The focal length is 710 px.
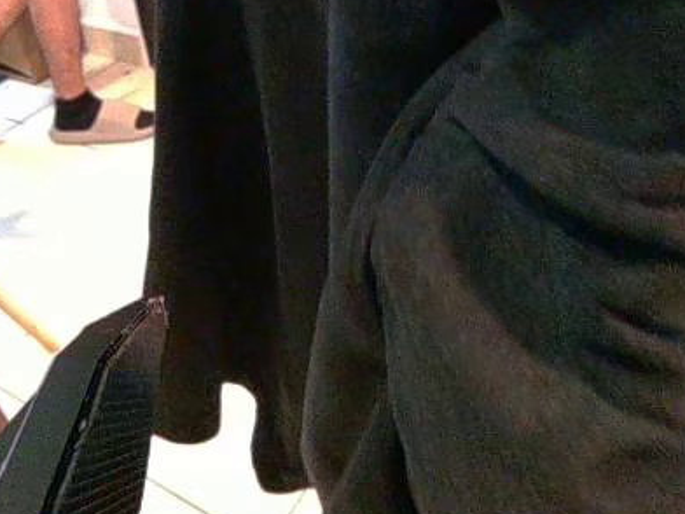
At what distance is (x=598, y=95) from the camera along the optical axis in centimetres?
7.0

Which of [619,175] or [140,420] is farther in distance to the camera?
[140,420]

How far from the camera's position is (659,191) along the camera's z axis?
0.067 meters

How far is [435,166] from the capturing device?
0.088 m

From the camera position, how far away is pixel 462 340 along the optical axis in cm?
7.8

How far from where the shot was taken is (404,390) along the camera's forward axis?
8.7 cm

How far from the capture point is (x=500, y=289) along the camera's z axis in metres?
0.077

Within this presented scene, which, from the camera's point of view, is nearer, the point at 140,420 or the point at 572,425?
the point at 572,425

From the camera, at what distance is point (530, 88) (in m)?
0.077

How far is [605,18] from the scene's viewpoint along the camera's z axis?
69mm

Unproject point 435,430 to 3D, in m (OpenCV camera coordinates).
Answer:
(0.010, 0.019, 0.081)

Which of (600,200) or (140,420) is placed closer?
(600,200)

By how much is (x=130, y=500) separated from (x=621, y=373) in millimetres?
61

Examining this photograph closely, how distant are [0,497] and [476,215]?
2.31 inches

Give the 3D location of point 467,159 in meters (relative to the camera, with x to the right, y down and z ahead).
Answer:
(0.015, -0.012, 0.083)

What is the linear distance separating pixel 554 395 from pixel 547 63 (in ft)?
0.113

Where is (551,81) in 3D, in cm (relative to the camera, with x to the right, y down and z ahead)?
(2.2, -1.9, 7.5)

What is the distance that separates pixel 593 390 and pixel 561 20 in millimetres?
38

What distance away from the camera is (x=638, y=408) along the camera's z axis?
0.231ft

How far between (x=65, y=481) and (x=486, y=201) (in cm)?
5.5
